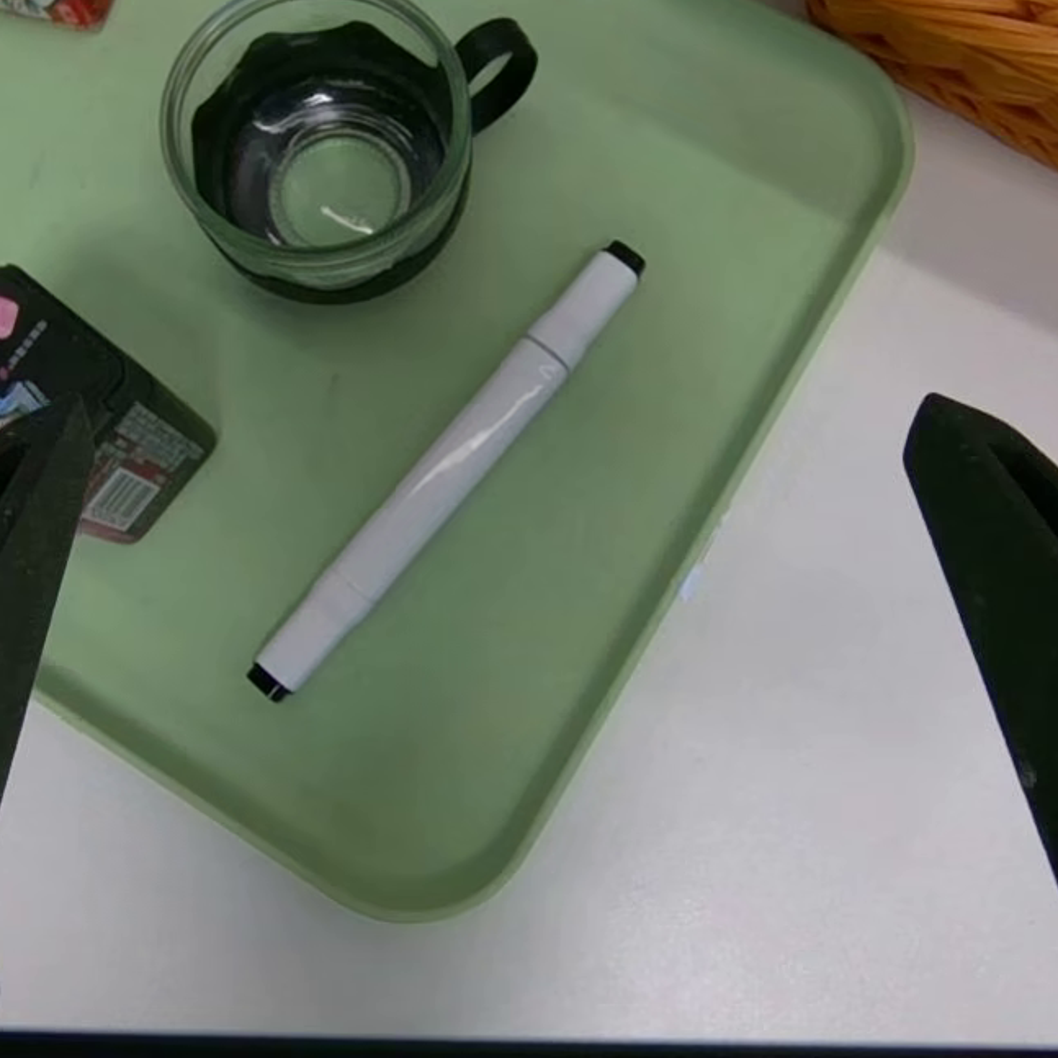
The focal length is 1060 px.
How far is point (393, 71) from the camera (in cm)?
28.3
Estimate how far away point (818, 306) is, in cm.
29.1
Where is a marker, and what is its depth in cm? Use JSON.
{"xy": [463, 452], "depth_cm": 28.0}
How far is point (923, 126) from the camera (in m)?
0.30
